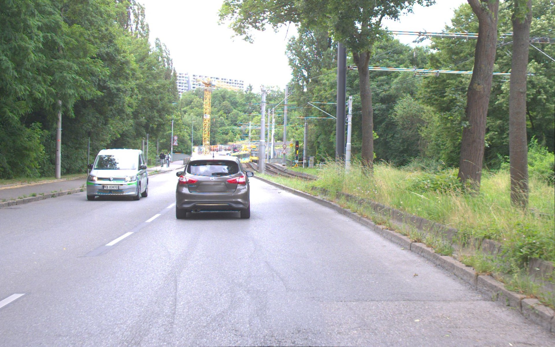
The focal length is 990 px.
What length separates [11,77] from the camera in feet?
119

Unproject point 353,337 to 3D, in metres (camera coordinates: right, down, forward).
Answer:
(0.67, 1.42, 8.46)

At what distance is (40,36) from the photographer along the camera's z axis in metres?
36.4

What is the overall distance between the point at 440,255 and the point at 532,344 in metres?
5.85

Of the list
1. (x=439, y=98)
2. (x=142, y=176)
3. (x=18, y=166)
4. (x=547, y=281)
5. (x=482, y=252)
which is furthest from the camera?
(x=439, y=98)

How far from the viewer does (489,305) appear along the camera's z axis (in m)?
10.2

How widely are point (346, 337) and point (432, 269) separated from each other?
205 inches

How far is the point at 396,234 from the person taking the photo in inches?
718

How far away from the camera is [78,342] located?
314 inches

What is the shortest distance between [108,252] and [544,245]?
23.7 feet

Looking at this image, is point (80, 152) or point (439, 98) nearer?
point (80, 152)

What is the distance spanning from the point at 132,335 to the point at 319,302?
283 centimetres

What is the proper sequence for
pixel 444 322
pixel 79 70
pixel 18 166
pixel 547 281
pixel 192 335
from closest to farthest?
pixel 192 335
pixel 444 322
pixel 547 281
pixel 79 70
pixel 18 166

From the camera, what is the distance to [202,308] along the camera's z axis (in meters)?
9.85

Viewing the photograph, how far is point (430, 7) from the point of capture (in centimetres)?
2664

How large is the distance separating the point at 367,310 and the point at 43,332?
10.6 feet

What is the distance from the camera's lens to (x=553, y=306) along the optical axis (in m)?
9.10

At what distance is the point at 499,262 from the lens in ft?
36.6

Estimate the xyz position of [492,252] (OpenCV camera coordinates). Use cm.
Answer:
(285, 107, 1298)

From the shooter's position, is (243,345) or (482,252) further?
(482,252)

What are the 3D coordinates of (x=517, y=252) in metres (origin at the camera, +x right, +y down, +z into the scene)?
(2.57, 0.87, 10.54)

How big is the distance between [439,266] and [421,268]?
45 cm

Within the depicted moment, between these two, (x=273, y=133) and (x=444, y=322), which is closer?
(x=444, y=322)
